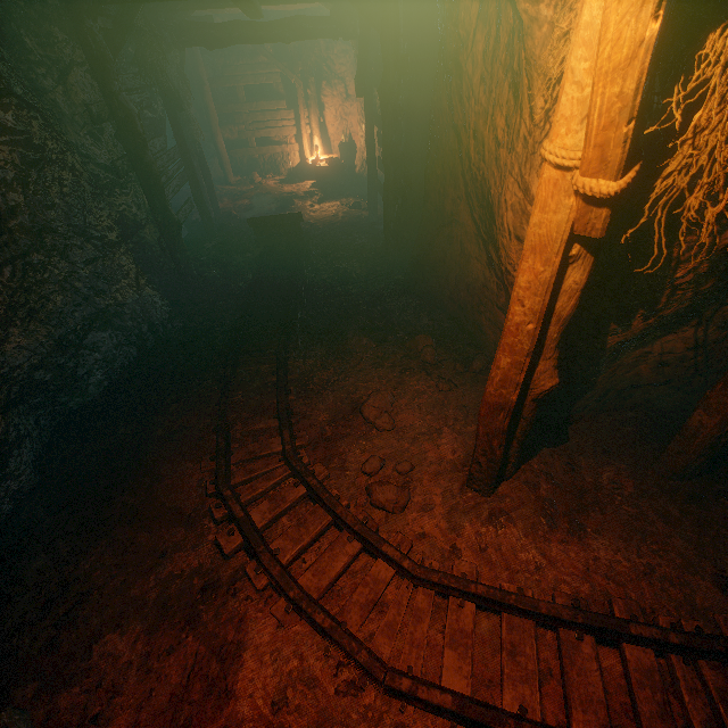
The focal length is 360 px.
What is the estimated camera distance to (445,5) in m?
3.83

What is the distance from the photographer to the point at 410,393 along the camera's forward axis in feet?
15.0

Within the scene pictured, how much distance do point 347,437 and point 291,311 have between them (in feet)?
9.48

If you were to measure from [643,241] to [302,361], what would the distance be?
407 cm

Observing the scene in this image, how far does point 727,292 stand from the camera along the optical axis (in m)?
3.19

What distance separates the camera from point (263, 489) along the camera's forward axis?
3717 millimetres

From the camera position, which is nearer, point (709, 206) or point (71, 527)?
point (709, 206)

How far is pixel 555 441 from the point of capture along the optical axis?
13.4ft

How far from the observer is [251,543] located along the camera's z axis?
320 centimetres

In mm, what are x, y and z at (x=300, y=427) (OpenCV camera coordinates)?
(-766, 766, 4414)

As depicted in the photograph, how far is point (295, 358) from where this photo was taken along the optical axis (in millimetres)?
5355

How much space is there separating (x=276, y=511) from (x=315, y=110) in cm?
1365

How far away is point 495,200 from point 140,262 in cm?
613

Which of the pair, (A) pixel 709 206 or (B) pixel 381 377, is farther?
(B) pixel 381 377

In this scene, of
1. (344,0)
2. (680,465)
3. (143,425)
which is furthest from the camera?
(344,0)

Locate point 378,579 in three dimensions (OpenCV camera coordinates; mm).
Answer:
(117, 1780, 3006)

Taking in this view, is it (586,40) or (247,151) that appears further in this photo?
(247,151)

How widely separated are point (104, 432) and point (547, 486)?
16.9 feet

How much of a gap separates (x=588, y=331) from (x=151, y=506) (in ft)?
15.0

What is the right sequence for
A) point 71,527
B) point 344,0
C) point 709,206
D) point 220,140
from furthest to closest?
point 220,140 > point 344,0 > point 71,527 > point 709,206

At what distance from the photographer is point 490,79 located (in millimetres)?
3443

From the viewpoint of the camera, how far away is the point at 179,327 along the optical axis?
612cm

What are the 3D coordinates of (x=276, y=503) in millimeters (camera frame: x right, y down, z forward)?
(-854, 1368, 3574)
